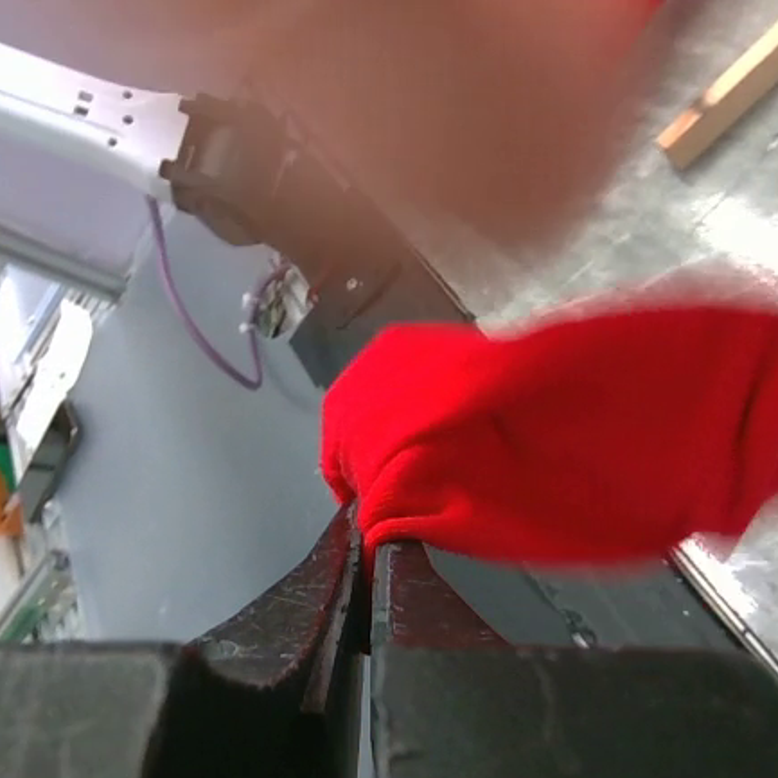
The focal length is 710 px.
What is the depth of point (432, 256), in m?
0.523
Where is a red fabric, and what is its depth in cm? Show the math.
Location: (604, 439)
Endpoints: (636, 309), (649, 555)
Apparent span = √((649 - 636)² + (555 - 309)²) = 246 px
Actual span ≈ 5.8 cm
Depth = focal length · actual span / apparent span = 710 · 5.8 / 246 = 16.7 cm
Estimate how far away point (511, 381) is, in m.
0.146
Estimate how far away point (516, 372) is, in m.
0.148
